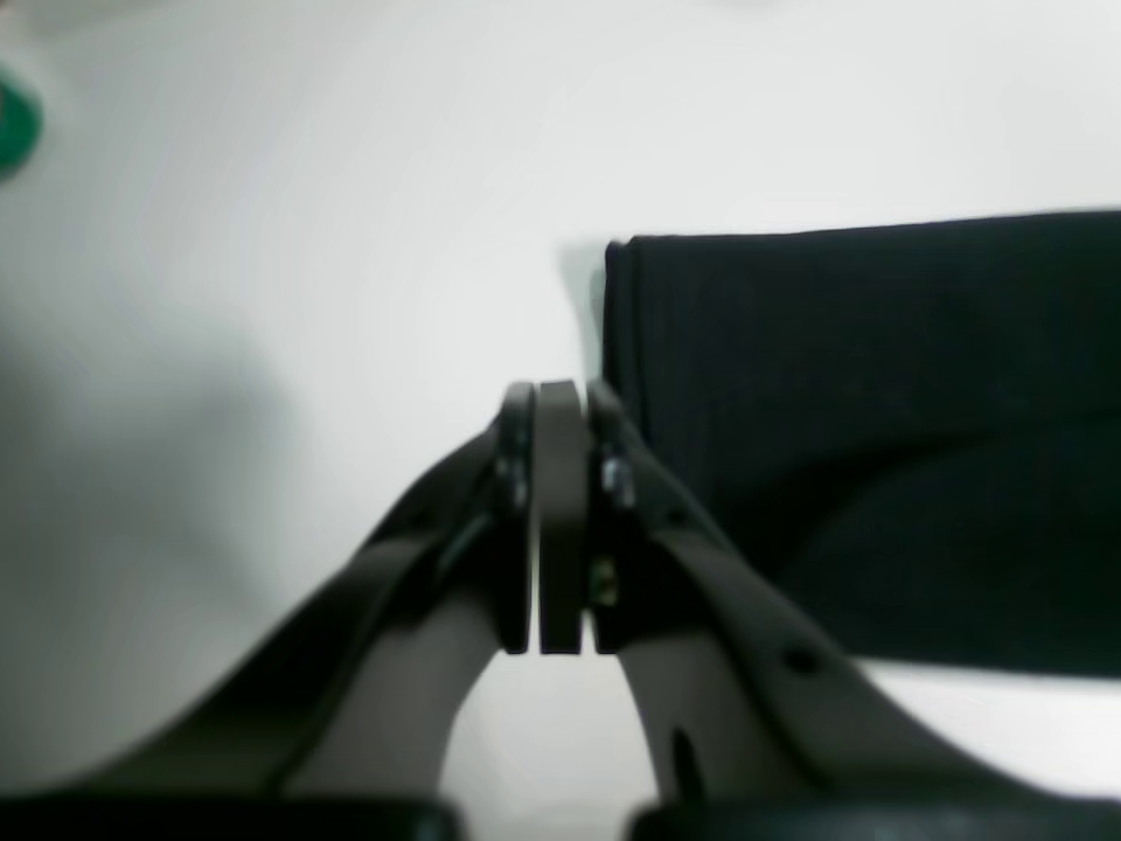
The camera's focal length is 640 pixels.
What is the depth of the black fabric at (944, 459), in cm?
23.0
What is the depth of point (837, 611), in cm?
22.5
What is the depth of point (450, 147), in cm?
27.4
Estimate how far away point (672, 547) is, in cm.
8.0
